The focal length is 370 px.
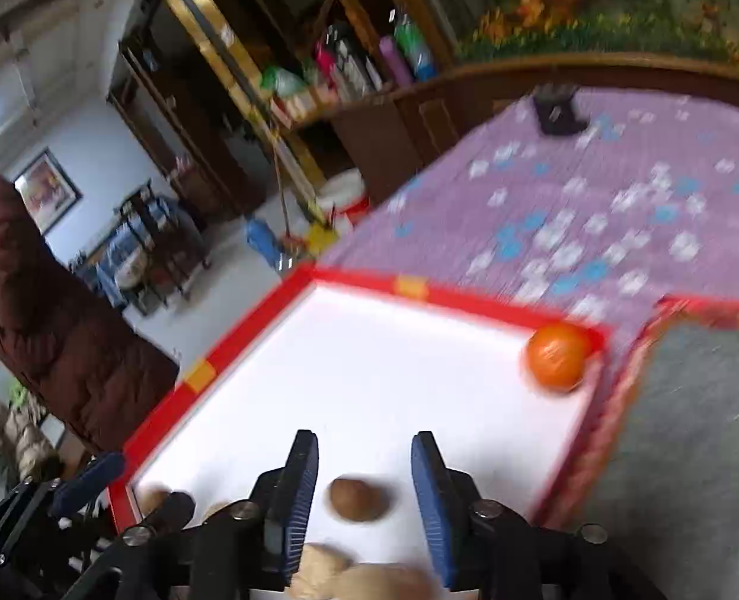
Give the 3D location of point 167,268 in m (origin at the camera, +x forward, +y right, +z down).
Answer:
(2.820, -1.745, -0.319)

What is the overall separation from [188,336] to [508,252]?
8.059 ft

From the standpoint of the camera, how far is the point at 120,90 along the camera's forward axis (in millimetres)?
3400

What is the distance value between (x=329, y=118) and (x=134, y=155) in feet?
13.13

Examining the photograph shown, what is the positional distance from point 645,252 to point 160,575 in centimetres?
30.0

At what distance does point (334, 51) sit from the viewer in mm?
1542

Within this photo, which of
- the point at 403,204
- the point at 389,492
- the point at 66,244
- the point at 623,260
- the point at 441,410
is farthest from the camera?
the point at 66,244

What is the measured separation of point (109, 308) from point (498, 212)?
3.211 ft

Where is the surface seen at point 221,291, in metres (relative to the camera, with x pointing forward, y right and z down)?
(2.548, -1.088, -0.081)

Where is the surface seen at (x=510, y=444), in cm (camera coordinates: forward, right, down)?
(15.3, 6.7, 6.7)

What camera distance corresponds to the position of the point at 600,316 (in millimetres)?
188

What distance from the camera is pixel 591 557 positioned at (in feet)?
0.17

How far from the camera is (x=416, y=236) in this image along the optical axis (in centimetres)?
33.7

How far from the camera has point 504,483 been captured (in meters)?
0.14

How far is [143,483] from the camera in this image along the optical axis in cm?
22.9

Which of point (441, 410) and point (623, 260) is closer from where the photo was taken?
point (441, 410)

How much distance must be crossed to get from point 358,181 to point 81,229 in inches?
156.68

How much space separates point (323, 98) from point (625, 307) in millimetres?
2004

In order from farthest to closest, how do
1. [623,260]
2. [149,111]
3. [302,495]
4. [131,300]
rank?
[149,111] > [131,300] > [623,260] > [302,495]

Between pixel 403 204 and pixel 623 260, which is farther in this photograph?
pixel 403 204

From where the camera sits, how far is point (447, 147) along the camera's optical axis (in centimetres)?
143.4

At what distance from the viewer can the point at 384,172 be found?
1.67 meters

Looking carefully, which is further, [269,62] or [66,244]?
[66,244]
